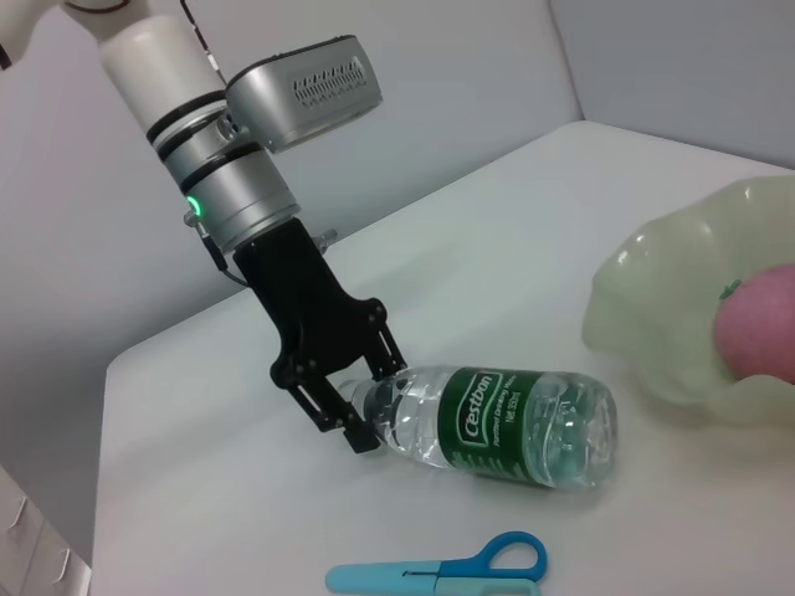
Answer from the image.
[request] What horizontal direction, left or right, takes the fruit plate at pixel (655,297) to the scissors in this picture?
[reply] left
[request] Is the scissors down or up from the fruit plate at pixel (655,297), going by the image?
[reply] down
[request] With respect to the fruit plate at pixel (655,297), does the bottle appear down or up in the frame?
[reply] down
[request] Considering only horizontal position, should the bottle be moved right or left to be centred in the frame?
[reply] left
